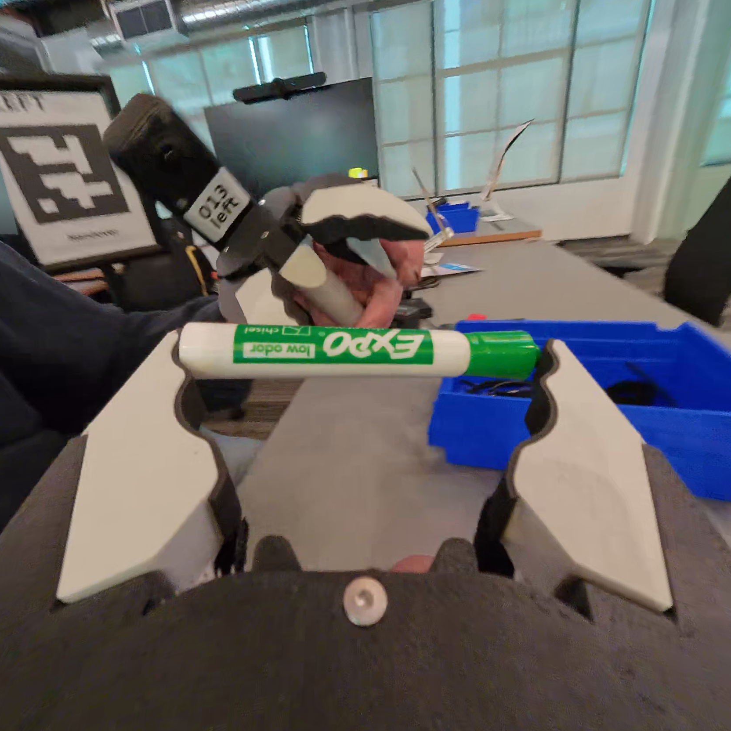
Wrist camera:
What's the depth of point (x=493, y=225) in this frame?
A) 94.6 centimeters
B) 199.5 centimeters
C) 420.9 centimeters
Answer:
B
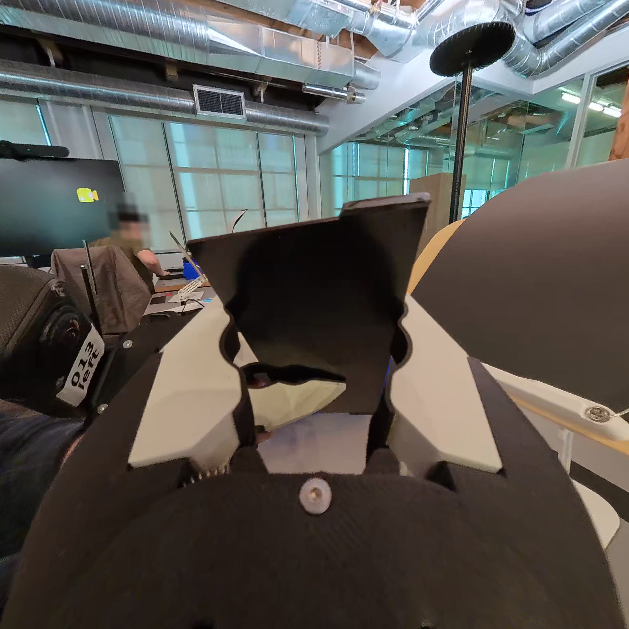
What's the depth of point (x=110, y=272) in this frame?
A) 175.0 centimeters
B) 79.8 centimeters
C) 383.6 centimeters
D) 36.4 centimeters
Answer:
A
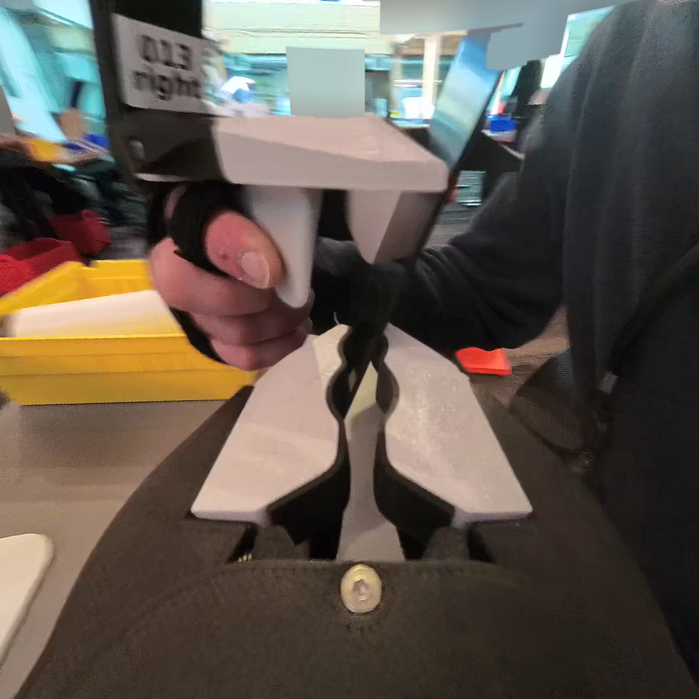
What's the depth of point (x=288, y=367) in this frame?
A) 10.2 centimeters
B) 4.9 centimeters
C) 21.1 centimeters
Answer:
A
